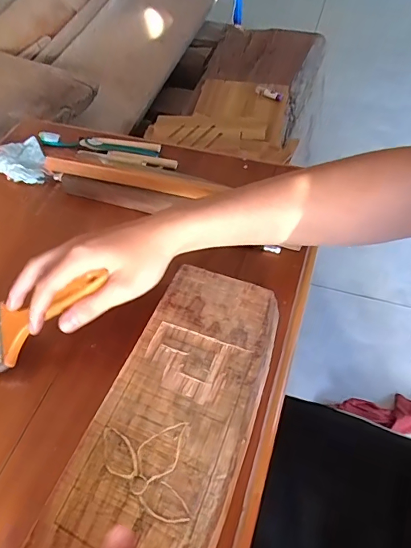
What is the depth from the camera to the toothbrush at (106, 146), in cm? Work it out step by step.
Edge pixels: (38, 138), (160, 151)
True span across the view ≈ 18.1 cm
Apparent span = √((160 − 38)² + (151 − 138)²) = 123 px
Focal length ≈ 430 px
Depth = focal length × true span / apparent span = 430 × 18.1 / 123 = 63.3 cm
